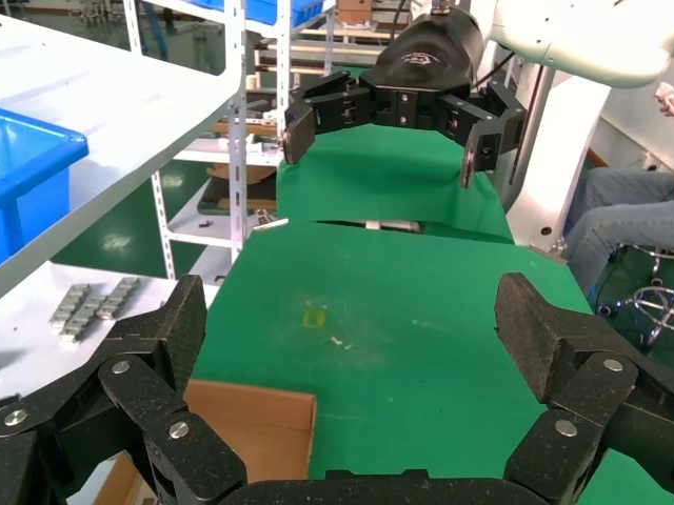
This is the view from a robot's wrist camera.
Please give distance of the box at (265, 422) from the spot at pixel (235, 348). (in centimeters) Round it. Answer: 13 cm.
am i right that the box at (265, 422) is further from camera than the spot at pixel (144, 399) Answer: Yes.
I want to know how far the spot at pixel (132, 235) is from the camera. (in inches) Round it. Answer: 89 in.
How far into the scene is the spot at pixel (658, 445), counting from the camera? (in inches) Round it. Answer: 4 in.
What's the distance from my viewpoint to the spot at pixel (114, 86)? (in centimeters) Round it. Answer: 62 cm.
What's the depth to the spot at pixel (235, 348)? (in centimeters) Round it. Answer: 62 cm.
